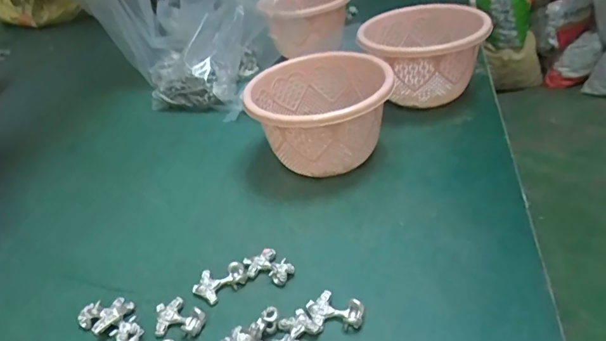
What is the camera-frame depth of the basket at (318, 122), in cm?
47.8
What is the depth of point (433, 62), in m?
0.54
